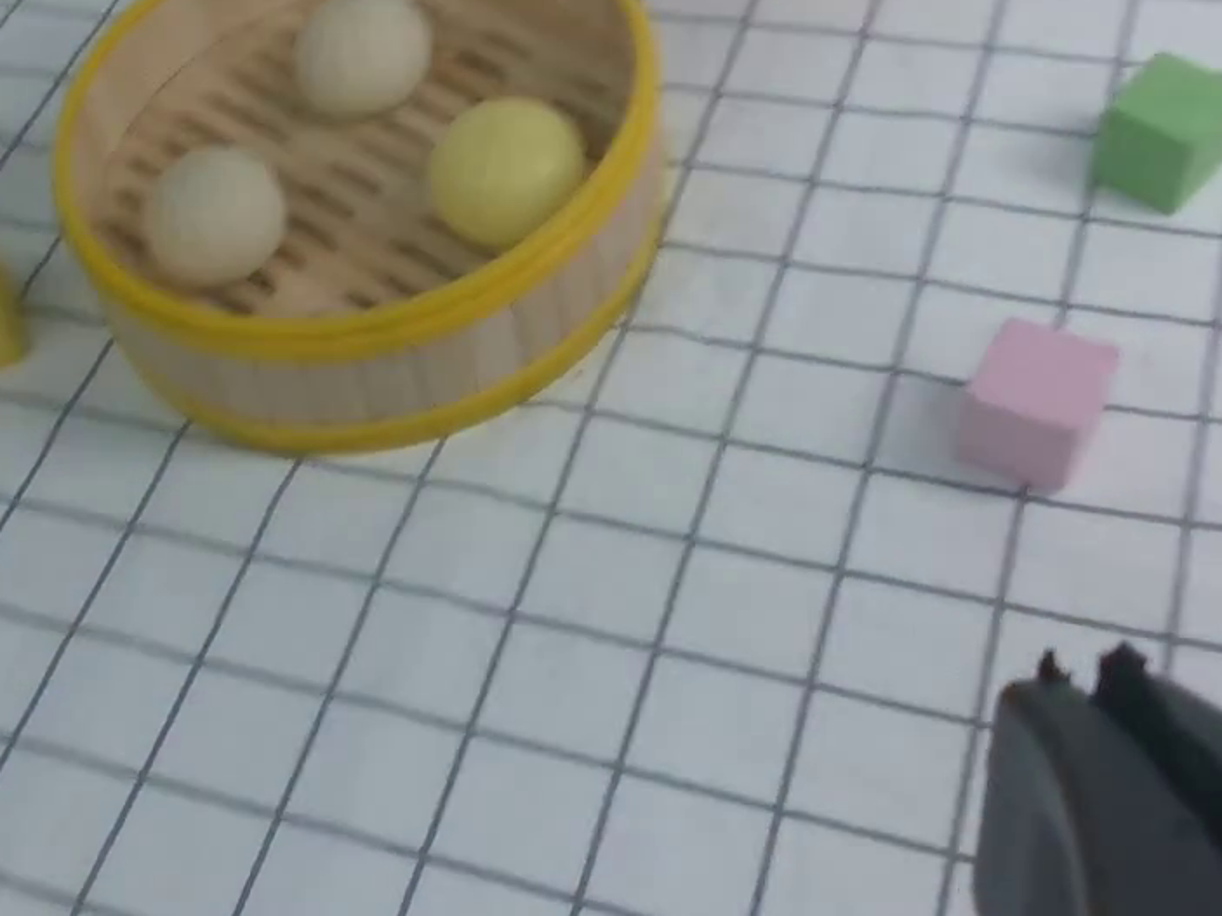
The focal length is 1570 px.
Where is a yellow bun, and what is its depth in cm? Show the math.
Pixel: (504, 172)
Edge pixels: (447, 223), (558, 112)
Size in the image = √((558 − 447)² + (223 − 112)²) = 157 px
Actual size ≈ 5.6 cm
Distance = focal length × actual size / size in the image = 1570 × 5.6 / 157 = 56.0 cm
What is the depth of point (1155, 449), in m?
0.500
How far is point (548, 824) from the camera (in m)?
0.468
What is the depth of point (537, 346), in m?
0.544
